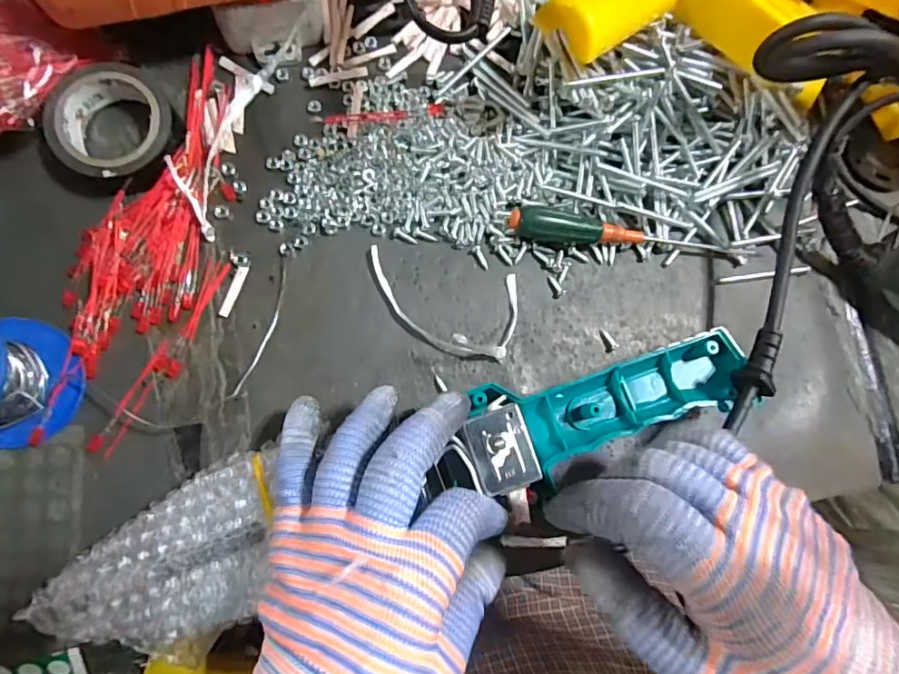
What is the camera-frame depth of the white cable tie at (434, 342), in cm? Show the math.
Edge pixels: (373, 278), (518, 309)
Real size parallel to the image plane ≈ 8.1 cm
Apparent size = √((518 - 373)² + (309 - 278)²) = 148 px
Focal length ≈ 510 px
Depth = focal length × real size / apparent size = 510 × 8.1 / 148 = 27.9 cm
